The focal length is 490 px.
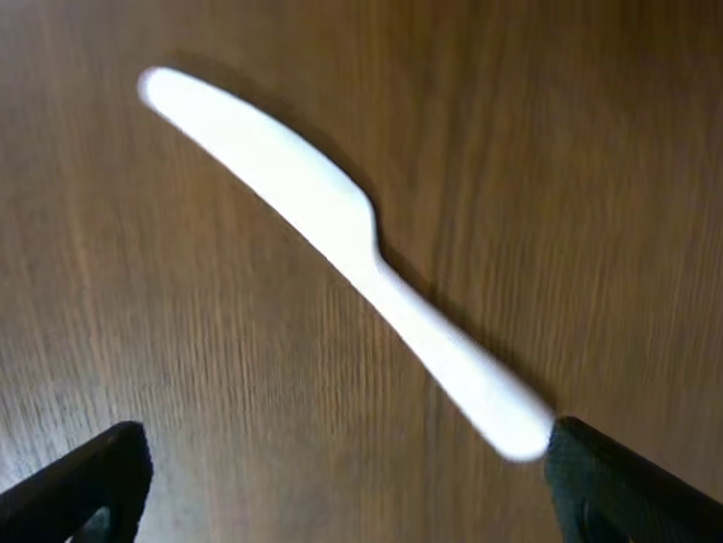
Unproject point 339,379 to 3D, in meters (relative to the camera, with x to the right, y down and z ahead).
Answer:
(-0.007, 0.037, 0.166)

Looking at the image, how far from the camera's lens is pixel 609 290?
6.69 inches

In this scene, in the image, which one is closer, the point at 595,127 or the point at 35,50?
the point at 35,50

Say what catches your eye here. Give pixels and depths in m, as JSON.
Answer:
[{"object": "white plastic knife", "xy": [321, 227], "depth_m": 0.152}]

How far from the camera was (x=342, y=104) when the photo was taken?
0.476 ft

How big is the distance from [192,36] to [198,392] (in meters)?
0.110

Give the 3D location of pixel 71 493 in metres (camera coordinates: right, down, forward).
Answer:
(-0.042, 0.032, 0.069)

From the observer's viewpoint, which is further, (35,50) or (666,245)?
(666,245)

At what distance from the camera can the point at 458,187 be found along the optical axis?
155 millimetres

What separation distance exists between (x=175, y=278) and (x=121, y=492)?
0.260 ft

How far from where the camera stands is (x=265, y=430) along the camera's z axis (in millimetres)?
167

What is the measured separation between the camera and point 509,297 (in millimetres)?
166

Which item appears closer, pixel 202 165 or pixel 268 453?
pixel 202 165

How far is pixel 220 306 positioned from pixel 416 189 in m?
0.072

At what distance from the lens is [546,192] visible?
15.9cm

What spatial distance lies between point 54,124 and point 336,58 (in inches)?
3.27

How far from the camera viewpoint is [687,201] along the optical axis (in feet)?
0.543

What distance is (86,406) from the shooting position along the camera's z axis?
0.159 m
